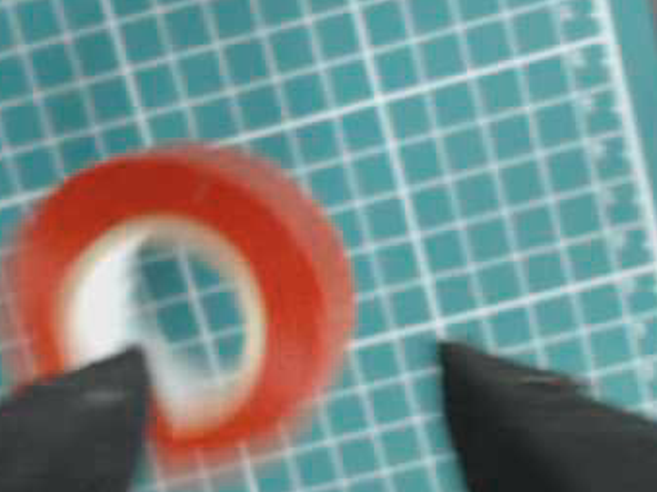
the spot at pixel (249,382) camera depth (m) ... 0.25
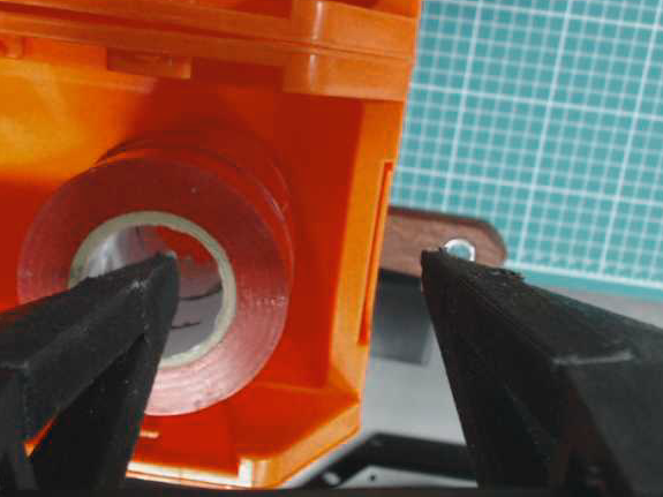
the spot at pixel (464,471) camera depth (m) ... 0.48
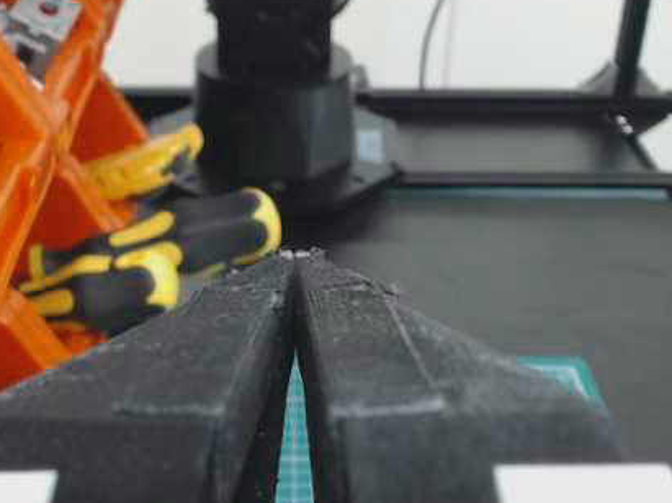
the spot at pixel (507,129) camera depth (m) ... 0.94
